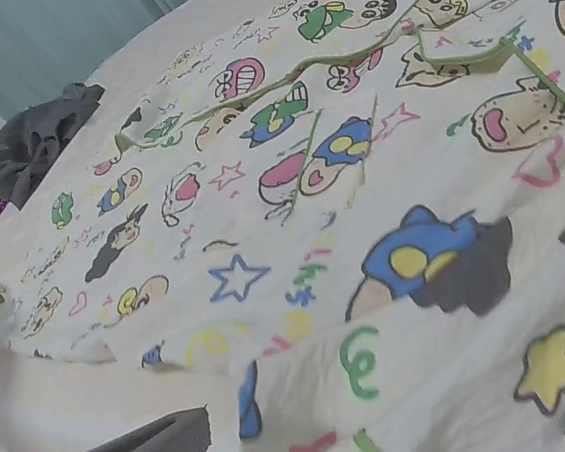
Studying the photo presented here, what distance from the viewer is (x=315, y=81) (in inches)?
9.58

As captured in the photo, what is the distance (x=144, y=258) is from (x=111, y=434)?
0.333 feet

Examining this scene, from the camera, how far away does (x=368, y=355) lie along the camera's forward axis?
10.3cm

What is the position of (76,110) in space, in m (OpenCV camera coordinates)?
(-0.380, -0.203, 0.658)

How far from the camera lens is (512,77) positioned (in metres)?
0.13

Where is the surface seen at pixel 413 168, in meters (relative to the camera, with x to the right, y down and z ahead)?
(0.050, -0.022, 0.139)

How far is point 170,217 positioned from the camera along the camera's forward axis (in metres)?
0.24

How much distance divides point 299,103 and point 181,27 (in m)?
0.80

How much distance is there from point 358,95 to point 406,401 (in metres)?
0.17

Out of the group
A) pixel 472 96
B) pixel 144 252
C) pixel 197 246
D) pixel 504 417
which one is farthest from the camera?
pixel 144 252

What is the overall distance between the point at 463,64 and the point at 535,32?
1.71 inches

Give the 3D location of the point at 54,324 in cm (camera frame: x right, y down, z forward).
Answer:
(-16.4, 6.8, 25.5)

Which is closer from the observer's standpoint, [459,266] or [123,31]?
[459,266]

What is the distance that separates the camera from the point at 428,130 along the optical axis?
0.15 metres

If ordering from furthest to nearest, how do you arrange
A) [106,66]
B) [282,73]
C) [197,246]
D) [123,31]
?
[123,31]
[106,66]
[282,73]
[197,246]

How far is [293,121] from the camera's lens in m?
0.23

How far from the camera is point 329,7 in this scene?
0.33 metres

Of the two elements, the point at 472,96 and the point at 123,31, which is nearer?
the point at 472,96

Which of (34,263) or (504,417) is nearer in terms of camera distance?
(504,417)

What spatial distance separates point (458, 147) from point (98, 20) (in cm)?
219.5

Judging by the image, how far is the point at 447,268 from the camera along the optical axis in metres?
0.10

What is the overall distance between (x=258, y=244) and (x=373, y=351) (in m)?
0.08

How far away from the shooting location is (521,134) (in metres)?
0.12
